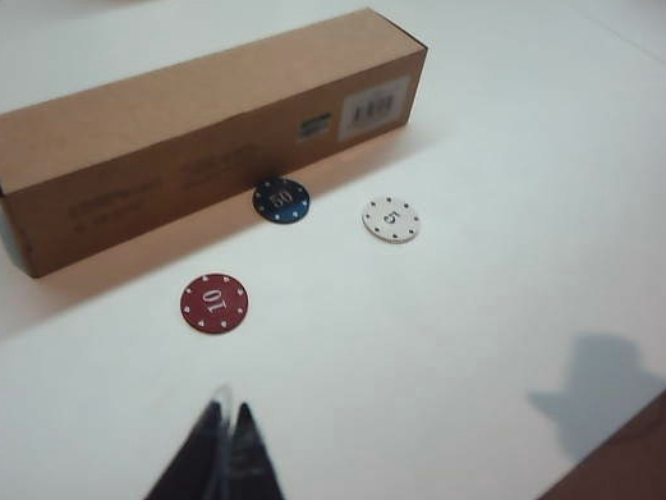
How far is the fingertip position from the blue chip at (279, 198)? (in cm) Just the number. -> 29.7
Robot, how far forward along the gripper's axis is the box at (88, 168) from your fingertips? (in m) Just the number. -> 0.210
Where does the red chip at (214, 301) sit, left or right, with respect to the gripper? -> left
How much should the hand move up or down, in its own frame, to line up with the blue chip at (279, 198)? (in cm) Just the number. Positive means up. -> -11.2
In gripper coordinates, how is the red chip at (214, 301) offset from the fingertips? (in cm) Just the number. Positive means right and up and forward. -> -3.2, -13.5, 19.6
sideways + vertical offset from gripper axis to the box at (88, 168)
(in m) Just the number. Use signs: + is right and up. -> -0.096, -0.057
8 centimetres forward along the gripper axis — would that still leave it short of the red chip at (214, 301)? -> Yes
